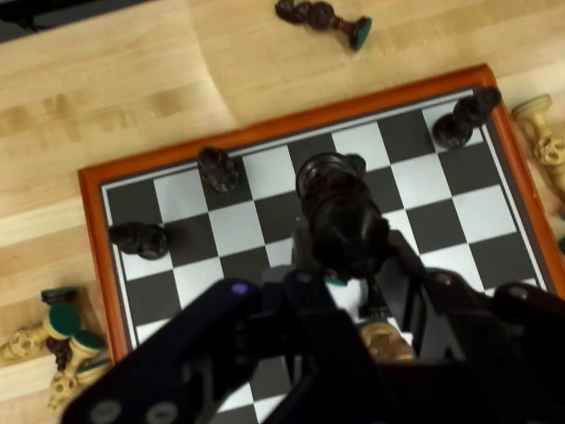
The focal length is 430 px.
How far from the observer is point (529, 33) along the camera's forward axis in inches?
15.79

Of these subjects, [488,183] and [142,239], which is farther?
[488,183]

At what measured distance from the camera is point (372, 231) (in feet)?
0.529

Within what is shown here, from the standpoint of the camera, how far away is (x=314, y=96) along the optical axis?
39.7 cm

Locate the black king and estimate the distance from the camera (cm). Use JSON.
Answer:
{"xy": [332, 182], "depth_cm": 19.1}

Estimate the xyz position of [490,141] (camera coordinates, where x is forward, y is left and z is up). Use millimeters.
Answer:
(365, -174, 59)

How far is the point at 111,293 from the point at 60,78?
0.213 metres

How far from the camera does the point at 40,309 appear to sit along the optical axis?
0.373 metres

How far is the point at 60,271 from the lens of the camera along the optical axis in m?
0.377

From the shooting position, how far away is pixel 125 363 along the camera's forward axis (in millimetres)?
90

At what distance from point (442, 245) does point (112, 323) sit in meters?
0.279

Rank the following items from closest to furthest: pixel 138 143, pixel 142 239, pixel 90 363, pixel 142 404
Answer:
pixel 142 404 < pixel 142 239 < pixel 90 363 < pixel 138 143

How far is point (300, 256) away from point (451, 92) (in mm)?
289

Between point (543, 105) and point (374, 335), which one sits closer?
point (374, 335)

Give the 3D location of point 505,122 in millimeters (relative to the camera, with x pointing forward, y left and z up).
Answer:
(370, -189, 76)

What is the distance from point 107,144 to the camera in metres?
0.395

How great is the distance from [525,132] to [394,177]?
0.418ft

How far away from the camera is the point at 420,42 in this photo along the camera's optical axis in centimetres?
40.3
